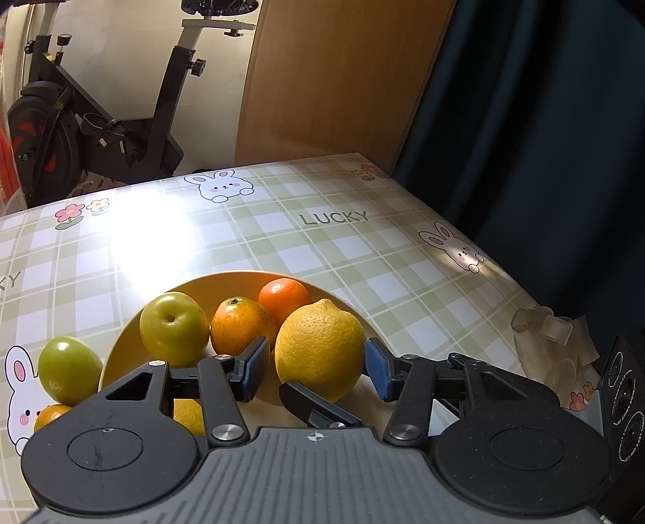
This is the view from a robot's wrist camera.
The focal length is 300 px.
Does the surface at <489, 146> sit beyond the 170 millimetres mark from the camera?
=> Yes
Does the surface at <418, 183> sit beyond the 400 millimetres mark from the camera?
=> Yes
Does the surface at <425, 189> sit beyond the 1000 millimetres mark from the camera?
=> No
Does the surface at <473, 40> sit beyond the 200 millimetres mark from the camera?
=> Yes
Does the surface at <100, 113> sit beyond the 320 millimetres mark from the camera?
=> Yes
